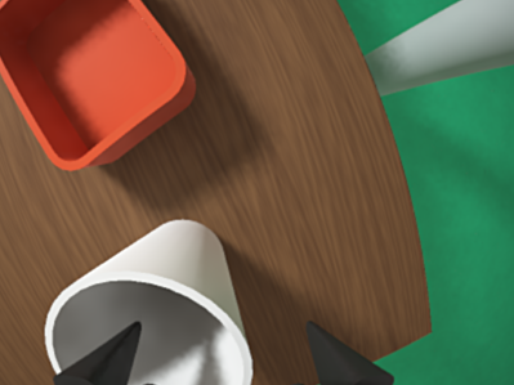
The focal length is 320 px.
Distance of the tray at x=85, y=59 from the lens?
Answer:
Around 18.1 cm.
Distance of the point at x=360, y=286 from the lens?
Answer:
Around 21.2 cm.
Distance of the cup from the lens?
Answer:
Around 18.6 cm.
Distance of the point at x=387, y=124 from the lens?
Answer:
Around 18.7 cm.
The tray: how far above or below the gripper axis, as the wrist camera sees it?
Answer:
Up by 13.2 cm.
